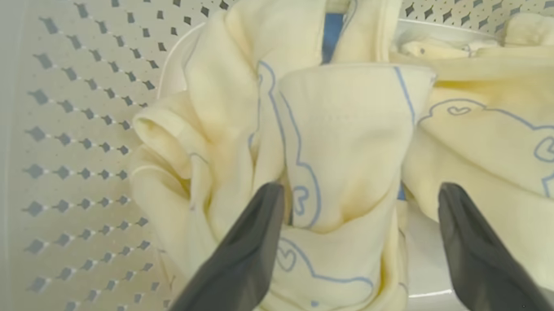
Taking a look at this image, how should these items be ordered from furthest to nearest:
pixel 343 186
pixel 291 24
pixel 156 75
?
pixel 156 75 > pixel 291 24 > pixel 343 186

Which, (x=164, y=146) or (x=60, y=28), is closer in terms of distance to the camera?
(x=60, y=28)

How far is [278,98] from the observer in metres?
0.13

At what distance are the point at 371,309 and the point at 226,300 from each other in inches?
3.37

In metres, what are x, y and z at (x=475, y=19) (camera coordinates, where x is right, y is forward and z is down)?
(0.107, 0.199, -0.074)

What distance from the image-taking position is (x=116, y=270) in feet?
0.57

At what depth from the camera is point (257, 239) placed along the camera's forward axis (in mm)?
90

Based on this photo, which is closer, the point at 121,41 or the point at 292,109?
the point at 292,109

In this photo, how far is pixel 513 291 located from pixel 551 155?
0.291 ft

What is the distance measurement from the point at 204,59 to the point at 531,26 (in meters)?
0.16

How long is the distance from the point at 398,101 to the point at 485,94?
0.216ft

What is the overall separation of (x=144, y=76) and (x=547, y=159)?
169mm

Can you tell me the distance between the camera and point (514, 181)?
0.458ft

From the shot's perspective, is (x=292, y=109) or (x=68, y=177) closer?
(x=292, y=109)

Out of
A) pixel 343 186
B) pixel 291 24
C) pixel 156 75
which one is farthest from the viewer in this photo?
pixel 156 75

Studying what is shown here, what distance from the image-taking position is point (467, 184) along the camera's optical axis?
157mm

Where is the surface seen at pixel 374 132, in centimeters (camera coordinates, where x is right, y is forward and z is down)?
(3.0, 12.0, -0.7)

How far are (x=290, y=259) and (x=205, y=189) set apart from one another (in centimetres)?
4.8

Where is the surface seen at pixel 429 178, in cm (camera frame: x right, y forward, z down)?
(6.7, 17.1, 1.1)

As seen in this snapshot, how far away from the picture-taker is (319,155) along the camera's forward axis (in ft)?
0.41

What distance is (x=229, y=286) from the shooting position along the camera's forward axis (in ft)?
0.26

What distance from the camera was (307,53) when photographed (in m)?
0.15

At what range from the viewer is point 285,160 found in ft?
0.44
